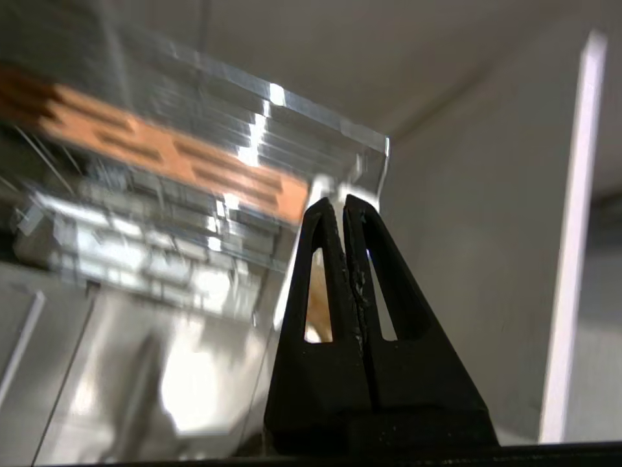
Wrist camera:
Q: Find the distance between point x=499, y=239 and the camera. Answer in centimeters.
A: About 34.0 centimeters from the camera.
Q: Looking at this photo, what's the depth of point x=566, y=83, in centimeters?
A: Depth: 32.0 centimeters.
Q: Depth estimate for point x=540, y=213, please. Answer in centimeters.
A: Roughly 30.3 centimeters from the viewpoint.
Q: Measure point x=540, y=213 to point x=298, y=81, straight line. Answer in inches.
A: About 16.6 inches.
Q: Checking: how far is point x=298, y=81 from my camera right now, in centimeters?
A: Somewhere near 61.9 centimeters.
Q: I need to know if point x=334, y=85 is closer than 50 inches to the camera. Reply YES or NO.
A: YES.
